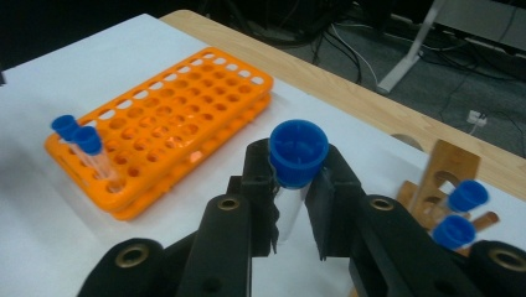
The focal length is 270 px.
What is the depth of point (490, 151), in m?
0.368
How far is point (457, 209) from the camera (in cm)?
16.6
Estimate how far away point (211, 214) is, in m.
0.066
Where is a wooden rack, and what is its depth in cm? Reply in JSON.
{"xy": [444, 172], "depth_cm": 21.6}
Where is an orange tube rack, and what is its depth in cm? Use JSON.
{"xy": [168, 130], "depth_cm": 29.2}
